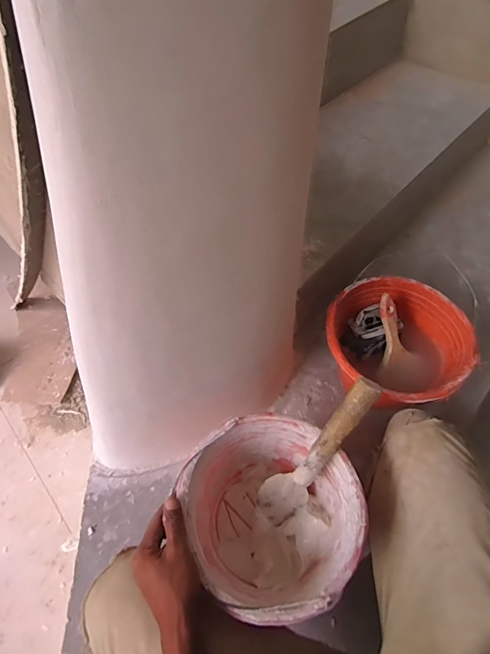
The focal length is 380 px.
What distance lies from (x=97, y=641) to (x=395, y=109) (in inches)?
50.21

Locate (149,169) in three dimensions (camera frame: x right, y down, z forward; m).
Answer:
(-0.078, -0.129, 0.314)

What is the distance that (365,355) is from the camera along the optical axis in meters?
0.69

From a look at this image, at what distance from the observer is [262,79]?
304 millimetres

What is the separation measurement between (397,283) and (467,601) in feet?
1.60

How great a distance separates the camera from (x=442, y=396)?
1.932 feet

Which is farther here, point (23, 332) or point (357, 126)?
point (23, 332)

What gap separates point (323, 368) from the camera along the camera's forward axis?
0.78 metres

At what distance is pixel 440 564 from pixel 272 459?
0.27m

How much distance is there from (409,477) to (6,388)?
1158mm

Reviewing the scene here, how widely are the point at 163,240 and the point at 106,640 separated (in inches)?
17.84

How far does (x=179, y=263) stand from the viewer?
394 mm

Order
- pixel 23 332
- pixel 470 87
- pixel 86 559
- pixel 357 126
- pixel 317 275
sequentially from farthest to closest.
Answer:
pixel 23 332 > pixel 470 87 > pixel 357 126 > pixel 317 275 > pixel 86 559

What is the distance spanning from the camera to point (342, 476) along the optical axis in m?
0.54

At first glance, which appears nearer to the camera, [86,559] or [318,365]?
[86,559]

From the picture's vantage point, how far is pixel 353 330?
2.385ft

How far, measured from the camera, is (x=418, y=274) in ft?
3.16

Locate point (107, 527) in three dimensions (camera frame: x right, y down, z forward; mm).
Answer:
(-223, 325, 620)

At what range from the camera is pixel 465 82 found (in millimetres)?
1136

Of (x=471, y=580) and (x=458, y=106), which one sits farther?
(x=458, y=106)

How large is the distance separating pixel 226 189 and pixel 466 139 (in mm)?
1126

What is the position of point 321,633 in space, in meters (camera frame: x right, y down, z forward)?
(0.136, 0.542, 0.678)

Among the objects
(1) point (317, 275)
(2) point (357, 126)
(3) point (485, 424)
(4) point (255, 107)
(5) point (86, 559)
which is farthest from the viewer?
(2) point (357, 126)
